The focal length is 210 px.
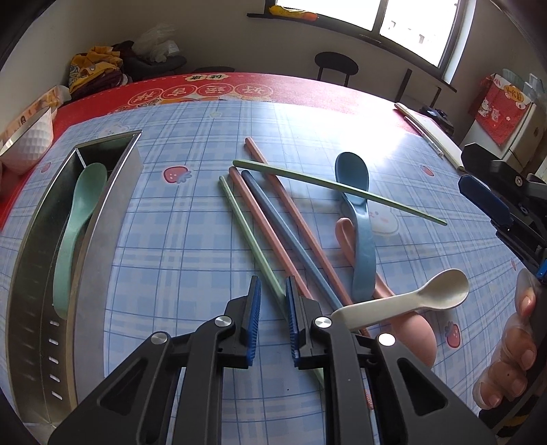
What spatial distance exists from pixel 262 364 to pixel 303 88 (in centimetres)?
46.4

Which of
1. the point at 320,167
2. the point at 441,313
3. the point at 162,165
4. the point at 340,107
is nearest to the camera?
the point at 441,313

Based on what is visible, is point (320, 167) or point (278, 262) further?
point (320, 167)

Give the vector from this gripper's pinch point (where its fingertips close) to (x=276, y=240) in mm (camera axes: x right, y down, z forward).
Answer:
(4, -26, 19)

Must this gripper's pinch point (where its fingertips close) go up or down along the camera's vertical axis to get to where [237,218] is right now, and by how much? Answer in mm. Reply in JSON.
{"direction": "up", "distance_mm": 42}

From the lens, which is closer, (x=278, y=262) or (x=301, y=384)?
(x=301, y=384)

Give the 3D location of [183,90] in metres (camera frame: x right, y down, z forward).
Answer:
(-0.168, -0.262, 0.314)

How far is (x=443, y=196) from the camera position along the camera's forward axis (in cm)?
23.0

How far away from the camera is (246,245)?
0.150 m

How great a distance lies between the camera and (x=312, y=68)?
924 millimetres

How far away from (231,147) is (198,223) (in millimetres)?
103

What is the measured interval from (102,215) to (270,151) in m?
0.173

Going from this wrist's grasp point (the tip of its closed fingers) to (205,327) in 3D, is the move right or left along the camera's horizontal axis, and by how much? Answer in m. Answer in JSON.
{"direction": "left", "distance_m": 0.027}

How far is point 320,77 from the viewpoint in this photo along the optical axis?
0.932m

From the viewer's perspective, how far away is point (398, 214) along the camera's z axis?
191mm

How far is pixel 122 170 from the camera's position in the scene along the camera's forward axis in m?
0.131

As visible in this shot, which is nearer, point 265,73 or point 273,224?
point 273,224

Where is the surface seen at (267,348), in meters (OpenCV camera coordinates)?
(-0.003, 0.072, 0.111)

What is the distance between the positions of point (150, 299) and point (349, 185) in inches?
7.46

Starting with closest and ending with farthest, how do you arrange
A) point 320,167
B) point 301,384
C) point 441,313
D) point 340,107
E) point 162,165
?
point 301,384 → point 441,313 → point 162,165 → point 320,167 → point 340,107

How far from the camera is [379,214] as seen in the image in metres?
0.186

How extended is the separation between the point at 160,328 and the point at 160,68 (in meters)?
1.012

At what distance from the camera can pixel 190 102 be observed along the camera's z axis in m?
0.278

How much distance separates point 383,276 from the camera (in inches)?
5.84

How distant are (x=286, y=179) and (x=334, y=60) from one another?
43.47 inches

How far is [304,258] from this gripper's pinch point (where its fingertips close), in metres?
0.030

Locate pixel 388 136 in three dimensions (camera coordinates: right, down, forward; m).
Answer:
(0.203, -0.158, 0.300)
